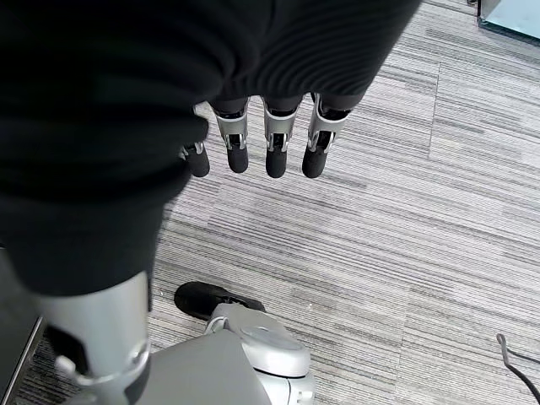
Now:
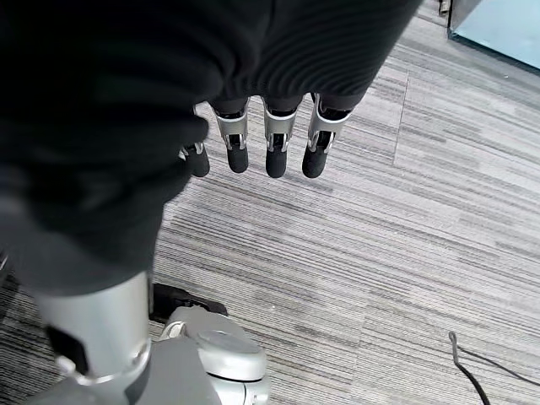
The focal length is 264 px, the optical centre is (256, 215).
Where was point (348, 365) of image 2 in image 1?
[391, 365]
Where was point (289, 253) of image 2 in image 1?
[324, 251]
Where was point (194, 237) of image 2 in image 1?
[230, 236]
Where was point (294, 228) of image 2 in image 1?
[327, 225]
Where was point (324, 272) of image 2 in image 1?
[361, 269]
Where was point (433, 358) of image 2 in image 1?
[481, 358]
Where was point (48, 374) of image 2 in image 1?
hidden
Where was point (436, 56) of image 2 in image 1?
[468, 46]
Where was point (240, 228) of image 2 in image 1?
[274, 227]
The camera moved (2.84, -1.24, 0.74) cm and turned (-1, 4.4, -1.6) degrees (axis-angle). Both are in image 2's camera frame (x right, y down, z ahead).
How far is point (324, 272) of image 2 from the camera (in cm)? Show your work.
Same point in image 1: (361, 269)
Lens distortion: small
Without the rotation = (361, 269) rotated by (1, -4.4, 1.6) degrees = (336, 265)
Parallax in x = 336 - 324 = 12 px
Pixels from centre = 336 - 256 = 80 px
Depth = (focal length * move right - pixels from centre * move ahead) / parallax = (264 * 2.84 - 80 * 0.74) / 12 = (749.76 - 59.2) / 12 = 690.56 / 12 = 57.5 cm
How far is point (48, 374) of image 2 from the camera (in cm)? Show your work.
Same point in image 1: hidden, so can't triangulate
Depth by eye ≈ 49.4 cm
